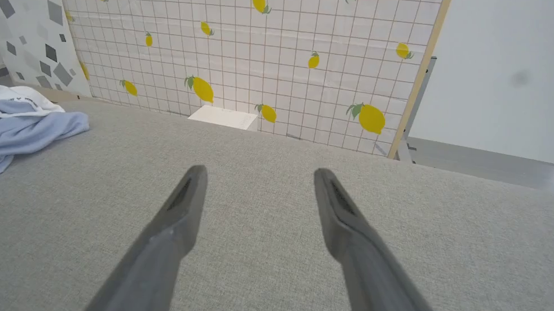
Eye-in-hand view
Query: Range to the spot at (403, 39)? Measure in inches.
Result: I'd estimate 29.9 inches.
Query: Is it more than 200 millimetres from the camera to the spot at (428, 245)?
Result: Yep.
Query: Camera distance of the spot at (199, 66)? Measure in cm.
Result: I'd estimate 95.4 centimetres.
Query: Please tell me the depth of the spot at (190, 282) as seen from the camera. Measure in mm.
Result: I'd estimate 225 millimetres.
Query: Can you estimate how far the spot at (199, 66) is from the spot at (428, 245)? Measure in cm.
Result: approx 88.8 centimetres
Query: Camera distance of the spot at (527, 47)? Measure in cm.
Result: The camera is 84.1 centimetres from the spot at (527, 47).
